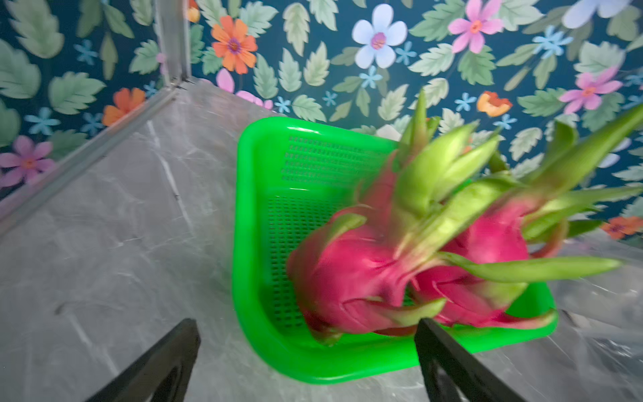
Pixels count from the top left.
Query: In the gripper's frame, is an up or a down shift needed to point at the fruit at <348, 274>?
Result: down
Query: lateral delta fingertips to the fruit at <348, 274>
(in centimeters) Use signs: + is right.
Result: 2.9
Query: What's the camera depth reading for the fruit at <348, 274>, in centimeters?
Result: 17.5
